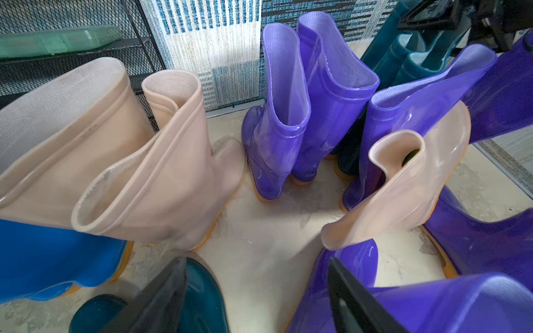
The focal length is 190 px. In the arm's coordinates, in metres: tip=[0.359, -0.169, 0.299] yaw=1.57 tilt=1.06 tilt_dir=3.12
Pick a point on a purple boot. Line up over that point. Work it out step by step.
Purple boot: at (274, 123)
Spot straight below the gripper: (252, 288)
Offset right in the image ≈ 0.016 m
Offset up in the image ≈ 0.110 m
Image right, in the arm's axes = (cos(yaw), sin(yaw)) = (cos(1.57), sin(1.57)) = (0.001, 1.000)
Image up, in the arm's axes = (-sin(yaw), cos(yaw)) = (-1.000, 0.001)
Move = offset right × image right + offset up × image up = 0.016 × (0.001, 1.000) + 0.110 × (-1.000, 0.001) = (-0.110, 0.016) m
Goal = tip + move = (0.359, -0.169) + (-0.110, 0.016) = (0.249, -0.153) m
Length of the move = √((-0.110)² + 0.016²) = 0.111 m
Lined up already (within 0.02 m)? 0.111 ≥ 0.02, so no
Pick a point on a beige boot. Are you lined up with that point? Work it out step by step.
Beige boot: at (76, 124)
Spot straight below the gripper: (252, 288)
Offset right in the image ≈ -0.154 m
Offset up in the image ≈ 0.102 m
Image right, in the arm's axes = (cos(yaw), sin(yaw)) = (cos(1.57), sin(1.57)) = (0.001, 1.000)
Image up, in the arm's axes = (-sin(yaw), cos(yaw)) = (-1.000, 0.001)
Move = offset right × image right + offset up × image up = -0.154 × (0.001, 1.000) + 0.102 × (-1.000, 0.001) = (-0.102, -0.154) m
Goal = tip + move = (0.359, -0.169) + (-0.102, -0.154) = (0.257, -0.323) m
Length of the move = √((-0.102)² + (-0.154)²) = 0.185 m
Lined up (within 0.02 m)? 0.185 ≥ 0.02, so no
